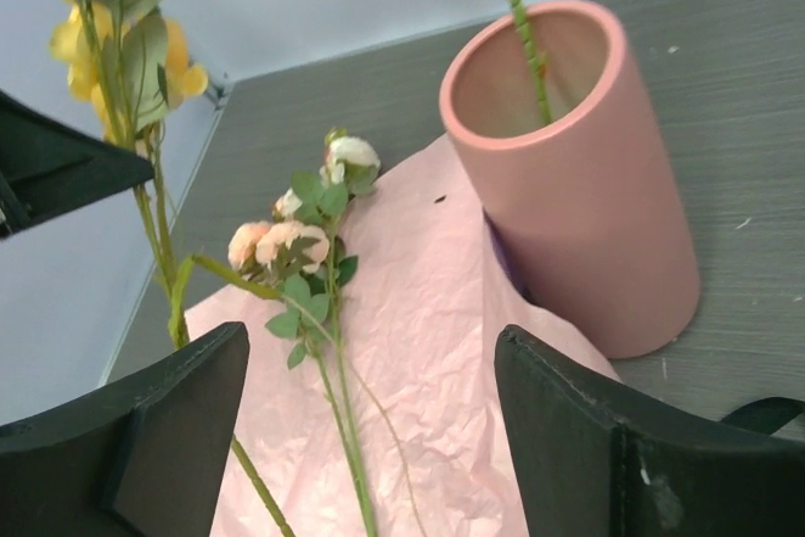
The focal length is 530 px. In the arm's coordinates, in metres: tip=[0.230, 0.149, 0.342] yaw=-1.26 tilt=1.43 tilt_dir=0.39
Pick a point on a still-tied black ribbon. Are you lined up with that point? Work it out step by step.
Still-tied black ribbon: at (765, 415)
Spot straight below the gripper: (594, 486)
Error right in the picture ≈ 0.122 m
Error up in the picture ≈ 0.035 m
Picture right, in the arm's axes = (cos(yaw), sin(yaw)) = (cos(-1.26), sin(-1.26)) = (0.306, -0.952)
Picture up, in the arm's axes = (-sin(yaw), cos(yaw)) = (0.952, 0.306)
Move = error right × picture right + error up × picture up = 0.122 × (0.306, -0.952) + 0.035 × (0.952, 0.306) = (0.071, -0.105) m
Target = tip + move = (0.230, 0.149) + (0.071, -0.105) = (0.301, 0.044) m
Length of the move = √(0.071² + (-0.105)²) = 0.127 m
Lined up (within 0.02 m)? 0.127 ≥ 0.02, so no
